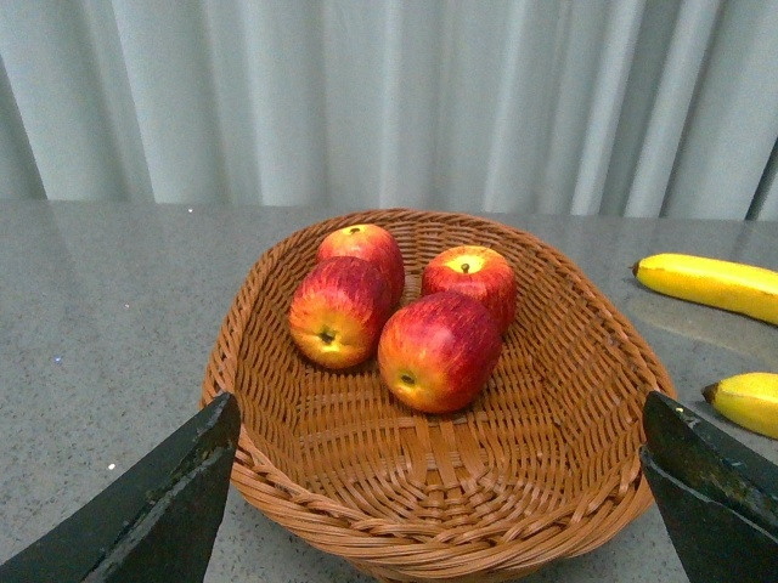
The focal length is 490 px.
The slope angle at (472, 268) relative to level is 8 degrees.
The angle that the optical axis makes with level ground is 29 degrees.
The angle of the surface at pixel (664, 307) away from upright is 90 degrees.
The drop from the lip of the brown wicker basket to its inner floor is 2.3 in.
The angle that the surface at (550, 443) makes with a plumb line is 88 degrees.
